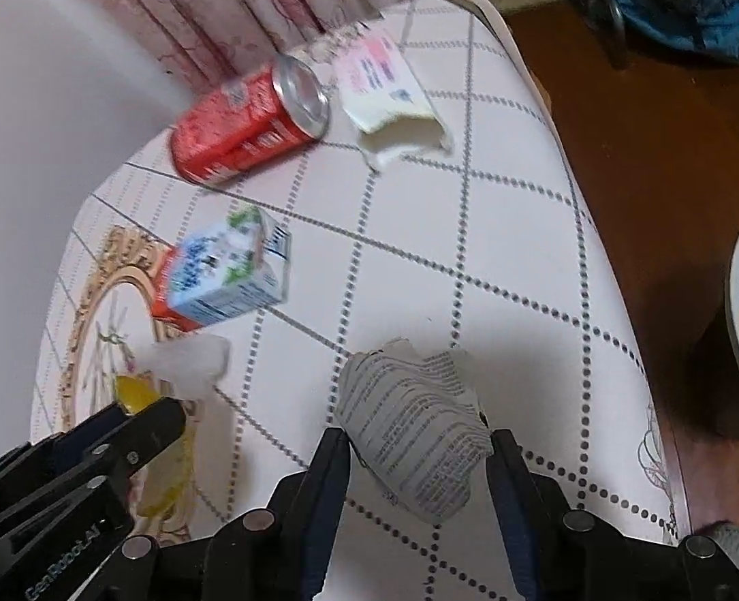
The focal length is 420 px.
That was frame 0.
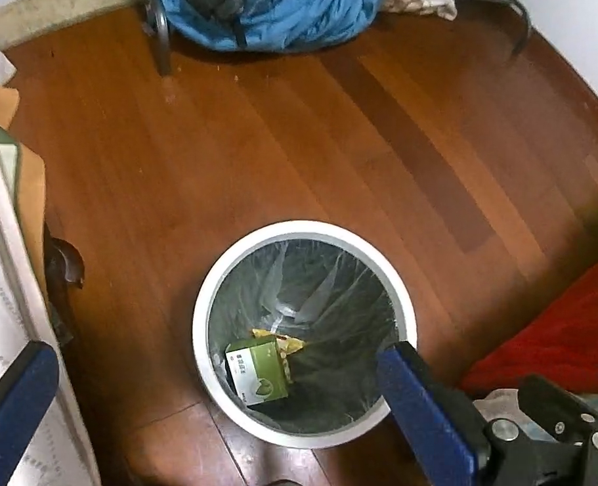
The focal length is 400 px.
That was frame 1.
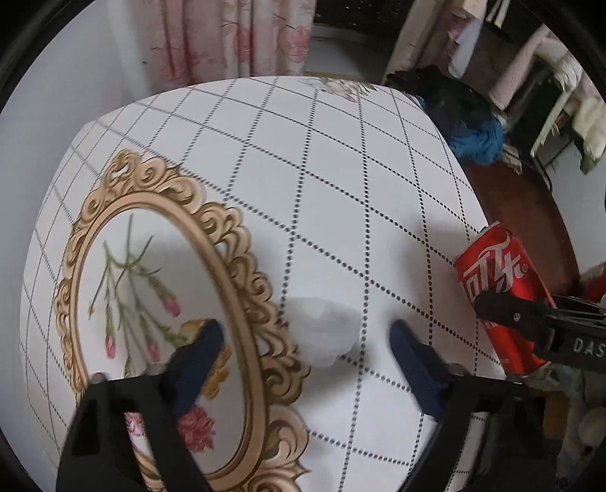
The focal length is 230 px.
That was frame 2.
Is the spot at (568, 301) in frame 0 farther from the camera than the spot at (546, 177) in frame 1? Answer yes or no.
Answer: No
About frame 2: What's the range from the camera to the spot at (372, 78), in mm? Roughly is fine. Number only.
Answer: 1128
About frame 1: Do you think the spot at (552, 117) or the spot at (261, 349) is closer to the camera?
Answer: spot at (261, 349)
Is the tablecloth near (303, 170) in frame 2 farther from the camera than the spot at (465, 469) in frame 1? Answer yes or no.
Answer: Yes
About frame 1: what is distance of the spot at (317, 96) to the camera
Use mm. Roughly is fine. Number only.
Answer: 939
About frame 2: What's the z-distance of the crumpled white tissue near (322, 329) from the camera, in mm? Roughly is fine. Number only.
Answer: 150
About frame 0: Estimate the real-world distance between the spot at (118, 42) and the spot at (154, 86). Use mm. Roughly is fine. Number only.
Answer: 204
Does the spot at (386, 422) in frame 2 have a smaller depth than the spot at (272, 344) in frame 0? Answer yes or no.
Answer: Yes
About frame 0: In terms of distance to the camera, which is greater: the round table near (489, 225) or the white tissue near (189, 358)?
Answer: white tissue
